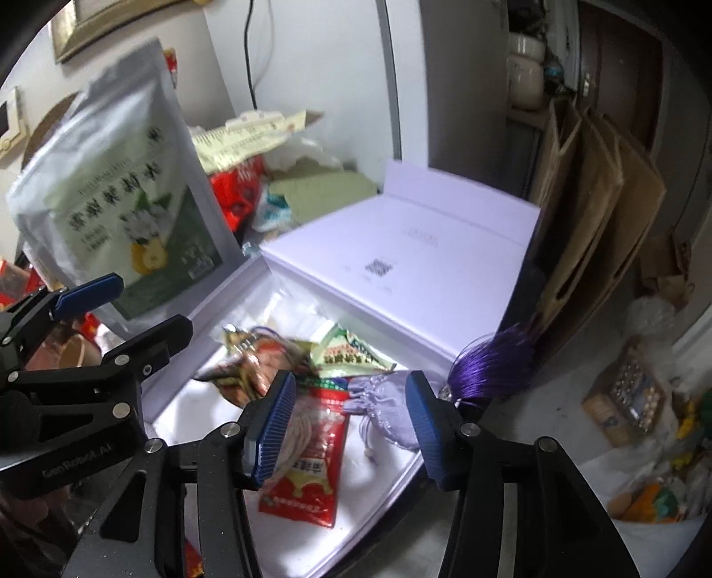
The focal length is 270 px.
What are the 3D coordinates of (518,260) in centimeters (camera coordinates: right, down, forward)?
(18.8, -4.9, 26.5)

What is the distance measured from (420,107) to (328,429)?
35.5 cm

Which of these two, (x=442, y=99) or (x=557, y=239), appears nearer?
(x=442, y=99)

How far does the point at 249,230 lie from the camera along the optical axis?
302mm

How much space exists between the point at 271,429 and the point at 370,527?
98 mm

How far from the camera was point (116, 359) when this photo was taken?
77 mm

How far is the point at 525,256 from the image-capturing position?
27.6cm

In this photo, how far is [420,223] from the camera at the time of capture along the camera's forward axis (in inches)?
12.22

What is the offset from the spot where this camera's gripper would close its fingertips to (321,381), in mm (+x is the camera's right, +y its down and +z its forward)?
(-25, 28, 90)

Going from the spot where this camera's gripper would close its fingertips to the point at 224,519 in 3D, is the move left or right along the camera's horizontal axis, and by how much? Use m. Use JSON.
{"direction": "left", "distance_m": 0.029}

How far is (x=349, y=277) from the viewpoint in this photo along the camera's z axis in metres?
0.224

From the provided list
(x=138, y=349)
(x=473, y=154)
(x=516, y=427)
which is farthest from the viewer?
(x=516, y=427)

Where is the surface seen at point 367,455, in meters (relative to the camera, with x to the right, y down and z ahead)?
(0.013, 0.115, 0.185)

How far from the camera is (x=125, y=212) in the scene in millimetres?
160

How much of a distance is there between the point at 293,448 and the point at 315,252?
171 mm

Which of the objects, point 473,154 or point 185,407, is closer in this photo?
point 185,407

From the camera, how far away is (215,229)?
23.2 centimetres

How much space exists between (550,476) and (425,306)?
15.8cm

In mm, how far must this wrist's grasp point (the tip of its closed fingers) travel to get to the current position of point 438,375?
84

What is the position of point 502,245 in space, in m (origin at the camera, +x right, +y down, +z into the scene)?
(0.182, -0.070, 0.288)

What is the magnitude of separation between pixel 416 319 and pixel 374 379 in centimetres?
5.3

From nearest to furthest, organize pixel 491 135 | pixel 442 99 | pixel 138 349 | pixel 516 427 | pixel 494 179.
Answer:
pixel 138 349
pixel 442 99
pixel 491 135
pixel 494 179
pixel 516 427

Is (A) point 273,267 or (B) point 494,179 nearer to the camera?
(A) point 273,267

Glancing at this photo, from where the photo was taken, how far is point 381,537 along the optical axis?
6.00 inches

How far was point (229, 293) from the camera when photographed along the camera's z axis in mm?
248

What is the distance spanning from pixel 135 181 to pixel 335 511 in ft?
0.976

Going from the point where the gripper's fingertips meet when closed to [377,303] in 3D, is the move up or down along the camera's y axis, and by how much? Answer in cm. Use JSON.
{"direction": "up", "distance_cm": 3.7}
